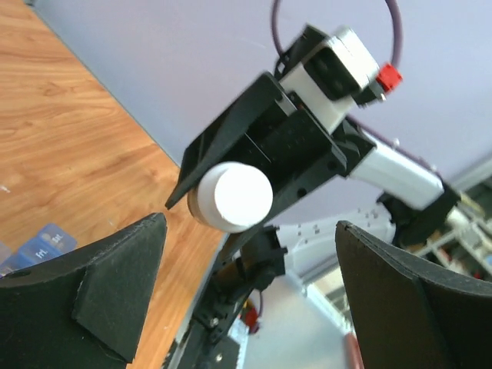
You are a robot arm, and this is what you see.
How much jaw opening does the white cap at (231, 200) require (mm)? 49 mm
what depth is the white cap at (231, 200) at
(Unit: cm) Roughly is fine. 19 cm
